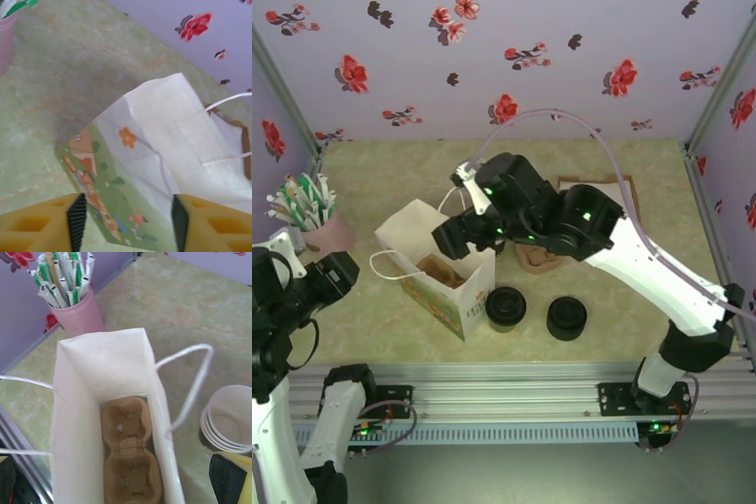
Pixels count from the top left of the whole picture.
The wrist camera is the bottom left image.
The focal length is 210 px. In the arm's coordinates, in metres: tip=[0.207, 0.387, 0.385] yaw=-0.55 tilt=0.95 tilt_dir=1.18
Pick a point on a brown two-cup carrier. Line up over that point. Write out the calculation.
Brown two-cup carrier: pixel (129, 457)
Where the gripper would land: (151, 486)
Offset right in the picture ≈ -0.036 m
Offset up in the picture ≈ 0.052 m
Picture right, in the arm's axes = (cos(yaw), sin(yaw)) = (cos(-0.55), sin(-0.55)) = (0.853, -0.523)
Picture up, in the arm's axes = (-sin(yaw), cos(yaw)) = (0.523, 0.853)
Move = offset right · picture right + offset up · picture up = -0.036 · (0.853, -0.523) + 0.052 · (0.523, 0.853) = (-0.004, 0.063) m
Target = tip + move = (0.207, 0.387) + (-0.004, 0.063) = (0.203, 0.450) m
Distance to move = √((-0.004)² + 0.063²) = 0.063 m
Lined up before moving (within 0.02 m)? 0.063 ≥ 0.02, so no
